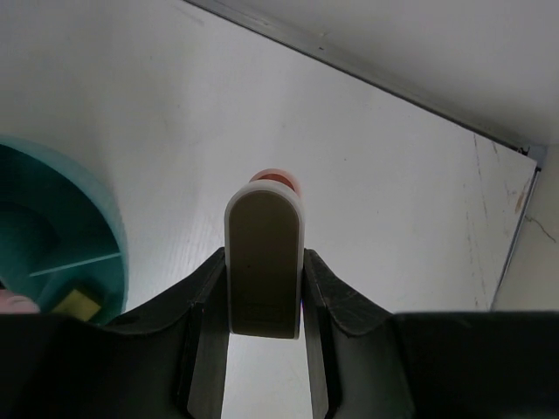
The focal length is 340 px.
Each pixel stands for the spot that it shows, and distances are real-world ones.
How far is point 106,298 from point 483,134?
45.5cm

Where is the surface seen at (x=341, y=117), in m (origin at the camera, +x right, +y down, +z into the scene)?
(0.056, -0.091, 0.320)

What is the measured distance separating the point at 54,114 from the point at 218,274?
0.21m

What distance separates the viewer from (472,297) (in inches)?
17.56

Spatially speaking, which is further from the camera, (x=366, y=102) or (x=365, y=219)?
(x=365, y=219)

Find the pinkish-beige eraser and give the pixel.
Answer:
(14, 303)

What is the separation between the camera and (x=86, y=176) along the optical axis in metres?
0.21

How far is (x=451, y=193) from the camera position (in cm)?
39.4

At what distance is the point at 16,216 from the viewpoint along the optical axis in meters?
0.21

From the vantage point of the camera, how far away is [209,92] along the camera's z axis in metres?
0.27

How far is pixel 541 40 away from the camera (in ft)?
0.82

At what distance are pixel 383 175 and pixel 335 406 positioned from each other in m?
0.31

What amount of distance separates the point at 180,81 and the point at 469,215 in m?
0.36

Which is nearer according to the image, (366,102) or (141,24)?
(141,24)

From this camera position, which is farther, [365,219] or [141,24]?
[365,219]

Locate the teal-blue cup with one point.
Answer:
(100, 218)

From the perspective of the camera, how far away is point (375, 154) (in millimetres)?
343

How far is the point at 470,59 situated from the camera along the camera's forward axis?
0.30 meters

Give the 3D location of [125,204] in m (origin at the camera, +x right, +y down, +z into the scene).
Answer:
(-0.120, -0.008, 0.262)
